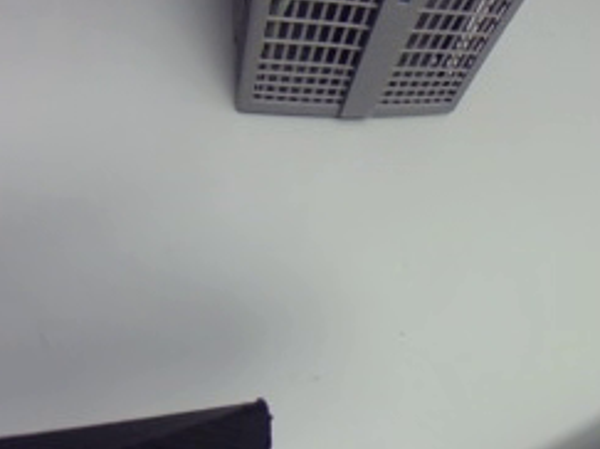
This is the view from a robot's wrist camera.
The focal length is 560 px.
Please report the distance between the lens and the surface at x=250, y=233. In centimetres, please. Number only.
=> 29.8
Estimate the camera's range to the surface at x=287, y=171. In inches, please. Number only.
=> 12.6
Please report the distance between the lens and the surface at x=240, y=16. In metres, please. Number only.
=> 0.334
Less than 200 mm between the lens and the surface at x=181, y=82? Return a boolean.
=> False
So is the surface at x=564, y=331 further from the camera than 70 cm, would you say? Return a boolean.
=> False
